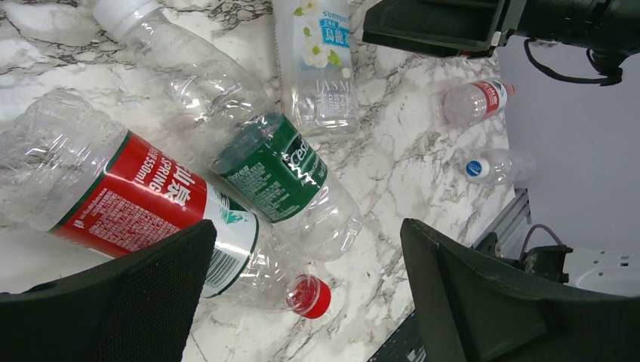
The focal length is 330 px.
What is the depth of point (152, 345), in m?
0.09
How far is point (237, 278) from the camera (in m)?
0.19
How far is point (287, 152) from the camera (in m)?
0.22
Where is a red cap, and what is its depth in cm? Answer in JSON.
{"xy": [309, 301], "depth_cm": 25.5}
